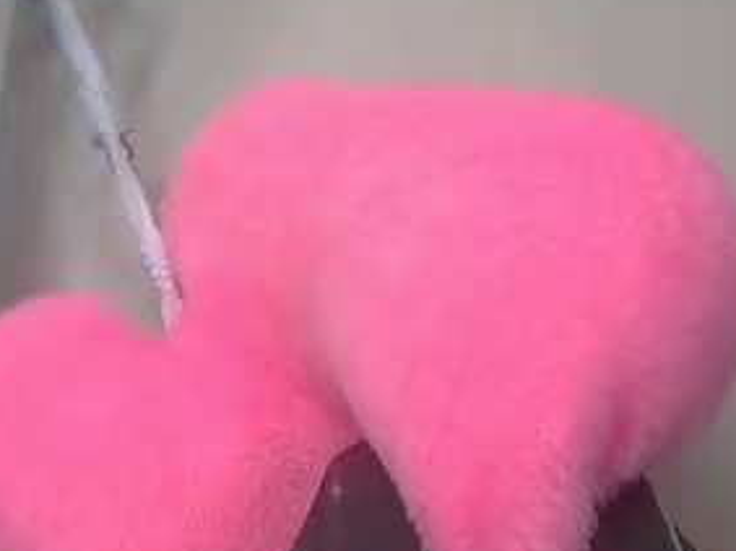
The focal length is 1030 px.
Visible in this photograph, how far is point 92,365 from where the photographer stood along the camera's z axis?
10.5 centimetres

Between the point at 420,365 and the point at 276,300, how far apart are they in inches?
1.02

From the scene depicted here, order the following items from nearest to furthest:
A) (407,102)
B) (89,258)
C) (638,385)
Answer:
(638,385)
(407,102)
(89,258)

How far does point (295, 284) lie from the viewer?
0.314ft

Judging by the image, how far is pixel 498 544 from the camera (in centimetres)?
6.5

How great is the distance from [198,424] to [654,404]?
4.3 cm

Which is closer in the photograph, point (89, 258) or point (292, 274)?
point (292, 274)

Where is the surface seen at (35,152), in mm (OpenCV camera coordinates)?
(-53, -19, 165)

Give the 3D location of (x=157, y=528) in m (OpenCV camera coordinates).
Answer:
(-0.019, 0.023, 0.090)

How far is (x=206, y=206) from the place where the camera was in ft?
0.359

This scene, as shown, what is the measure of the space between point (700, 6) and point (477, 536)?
5.10 inches

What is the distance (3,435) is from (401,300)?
0.151ft

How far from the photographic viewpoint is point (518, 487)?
0.066 m

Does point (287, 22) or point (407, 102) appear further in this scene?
point (287, 22)

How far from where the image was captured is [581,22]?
171 mm

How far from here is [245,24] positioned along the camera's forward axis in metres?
0.177

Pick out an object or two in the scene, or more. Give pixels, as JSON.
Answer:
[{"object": "thin chain", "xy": [115, 154]}]

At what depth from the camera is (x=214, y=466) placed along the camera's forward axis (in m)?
0.092
